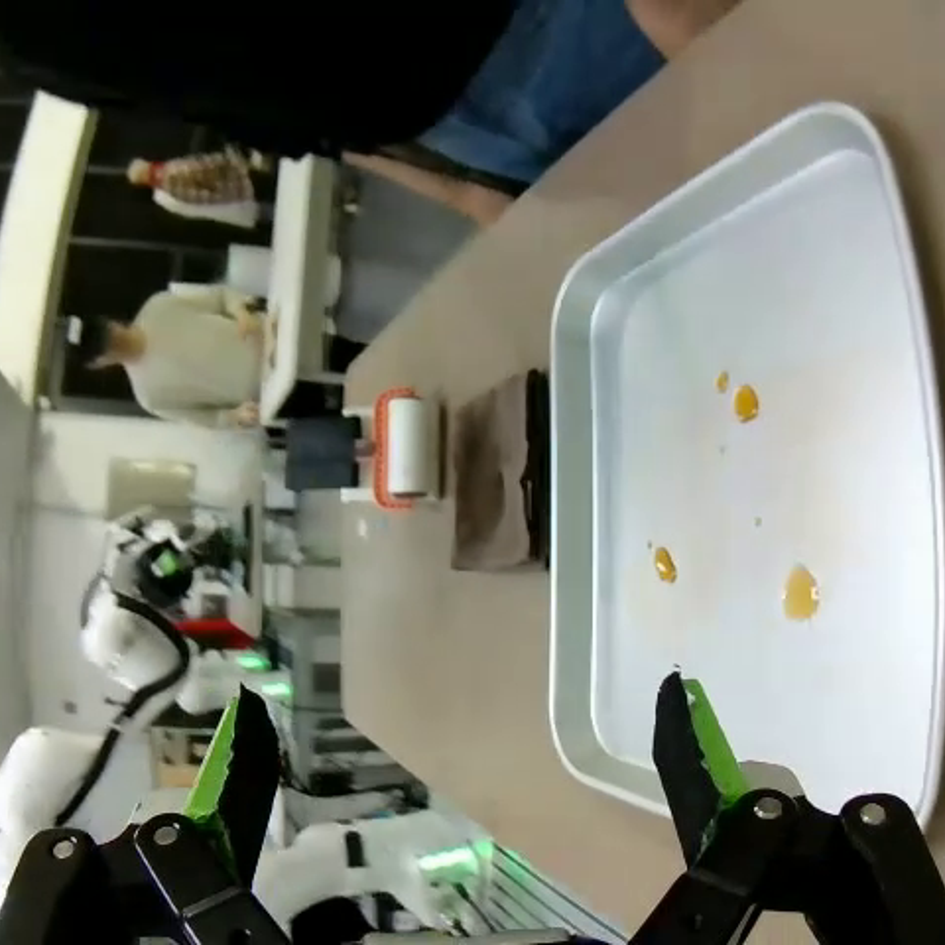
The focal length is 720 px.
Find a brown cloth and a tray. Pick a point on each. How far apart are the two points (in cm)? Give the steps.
Brown cloth: at (503, 424), depth: about 62.7 cm
Tray: at (770, 274), depth: about 34.4 cm
Difference in the image plane: about 13.3 cm
Depth difference = 62.7 - 34.4 = 28.3 cm
Total distance = sqrt(difference in the image plane^2 + depth difference^2) = sqrt(13.3^2 + 28.3^2) = 31.3 cm
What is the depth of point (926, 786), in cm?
21.7
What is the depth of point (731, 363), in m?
0.373
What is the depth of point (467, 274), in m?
0.745
